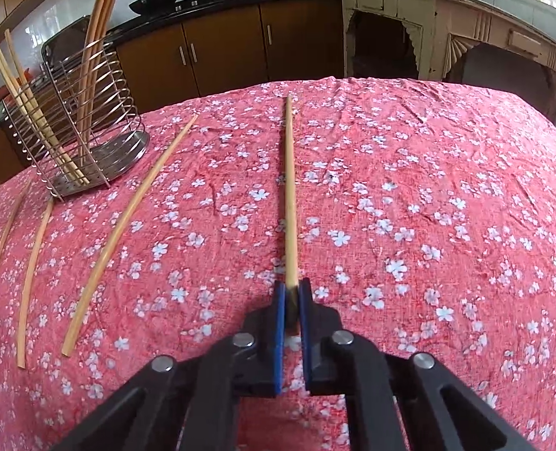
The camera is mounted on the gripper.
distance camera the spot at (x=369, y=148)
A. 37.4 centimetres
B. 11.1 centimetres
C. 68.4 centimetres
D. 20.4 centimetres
D
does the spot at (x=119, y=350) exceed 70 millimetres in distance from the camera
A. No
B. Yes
B
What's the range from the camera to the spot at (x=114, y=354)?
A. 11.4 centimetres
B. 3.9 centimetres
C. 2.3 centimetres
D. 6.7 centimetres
A
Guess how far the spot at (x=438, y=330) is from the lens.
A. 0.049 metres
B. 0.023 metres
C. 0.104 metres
C
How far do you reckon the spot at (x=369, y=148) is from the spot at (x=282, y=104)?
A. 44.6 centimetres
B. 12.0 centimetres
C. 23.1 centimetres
B
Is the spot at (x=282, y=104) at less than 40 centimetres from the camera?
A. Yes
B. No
A
